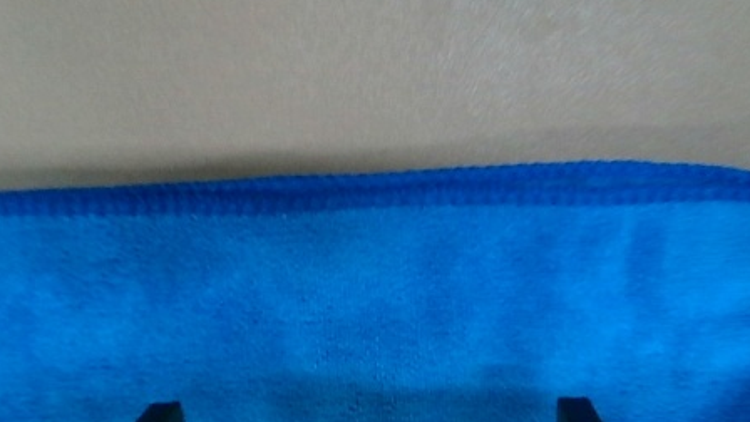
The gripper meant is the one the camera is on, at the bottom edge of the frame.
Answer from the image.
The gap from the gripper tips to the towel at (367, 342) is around 1.8 centimeters.
